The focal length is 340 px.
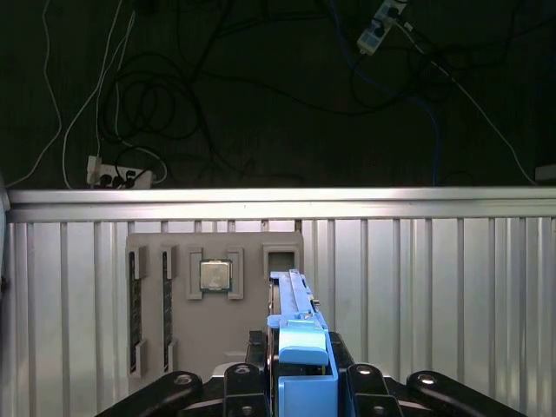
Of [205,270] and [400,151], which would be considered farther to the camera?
[400,151]

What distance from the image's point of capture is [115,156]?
3.983ft

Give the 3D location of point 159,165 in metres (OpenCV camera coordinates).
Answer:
(-0.420, -0.169, 1.215)

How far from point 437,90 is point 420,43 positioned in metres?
0.180

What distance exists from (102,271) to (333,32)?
1148 millimetres

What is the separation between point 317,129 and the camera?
1.222m

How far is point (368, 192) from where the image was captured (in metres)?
0.409

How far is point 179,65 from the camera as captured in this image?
3.961ft

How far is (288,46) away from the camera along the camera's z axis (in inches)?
47.55

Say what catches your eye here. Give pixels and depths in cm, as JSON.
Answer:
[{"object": "processor chip", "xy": [215, 276], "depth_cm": 38.5}, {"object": "disk", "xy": [294, 299], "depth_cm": 18.0}, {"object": "grey fixture tray", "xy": [217, 326], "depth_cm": 39.7}]

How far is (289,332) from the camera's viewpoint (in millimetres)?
133

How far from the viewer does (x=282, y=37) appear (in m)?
1.206

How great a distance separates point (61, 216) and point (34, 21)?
4.029 ft

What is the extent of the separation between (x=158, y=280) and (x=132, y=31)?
1151mm

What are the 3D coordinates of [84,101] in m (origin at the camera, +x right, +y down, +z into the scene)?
(-0.689, -0.399, 1.212)

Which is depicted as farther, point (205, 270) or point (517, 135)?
point (517, 135)

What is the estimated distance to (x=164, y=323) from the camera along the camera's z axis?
1.255ft

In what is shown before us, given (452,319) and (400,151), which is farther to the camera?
(400,151)
